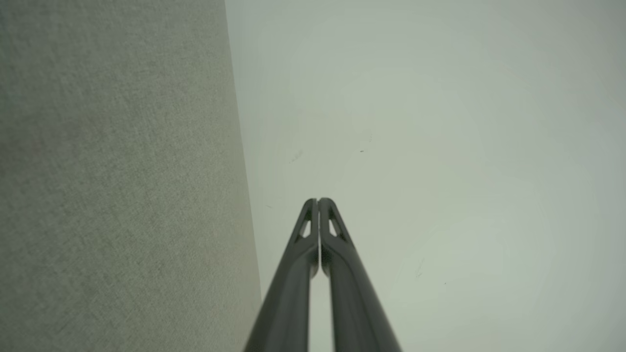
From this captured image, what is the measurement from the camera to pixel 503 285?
0.76 m

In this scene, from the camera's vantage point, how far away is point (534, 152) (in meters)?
0.58

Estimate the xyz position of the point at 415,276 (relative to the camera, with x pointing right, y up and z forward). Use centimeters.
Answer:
(34.3, -30.8, 79.4)

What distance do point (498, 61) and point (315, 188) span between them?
1.701ft

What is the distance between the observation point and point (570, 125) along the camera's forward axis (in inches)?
20.84

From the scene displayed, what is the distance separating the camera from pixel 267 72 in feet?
1.75

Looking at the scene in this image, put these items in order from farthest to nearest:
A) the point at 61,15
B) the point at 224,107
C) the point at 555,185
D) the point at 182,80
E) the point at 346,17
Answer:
the point at 555,185 > the point at 346,17 > the point at 224,107 > the point at 182,80 > the point at 61,15

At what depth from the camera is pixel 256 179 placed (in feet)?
2.16

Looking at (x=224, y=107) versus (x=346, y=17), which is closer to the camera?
(x=224, y=107)

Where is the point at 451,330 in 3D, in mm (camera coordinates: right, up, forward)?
(517, -547, 874)

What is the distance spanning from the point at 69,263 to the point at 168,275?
85 mm

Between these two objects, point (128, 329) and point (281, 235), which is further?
point (281, 235)

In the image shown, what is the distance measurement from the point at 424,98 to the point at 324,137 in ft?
0.83

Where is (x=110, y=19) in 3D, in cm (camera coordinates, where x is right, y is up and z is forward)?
(-12.3, 10.1, 13.6)

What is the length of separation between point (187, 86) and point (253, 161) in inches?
16.49

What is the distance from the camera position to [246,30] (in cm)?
49.4

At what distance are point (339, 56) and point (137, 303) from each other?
1.787 feet

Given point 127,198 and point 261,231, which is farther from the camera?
point 261,231

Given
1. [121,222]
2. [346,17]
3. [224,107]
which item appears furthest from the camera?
[346,17]

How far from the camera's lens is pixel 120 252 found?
0.15 metres

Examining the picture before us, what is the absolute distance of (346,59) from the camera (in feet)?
1.72

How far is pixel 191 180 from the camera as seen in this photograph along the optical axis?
0.23 meters

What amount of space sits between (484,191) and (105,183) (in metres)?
0.78
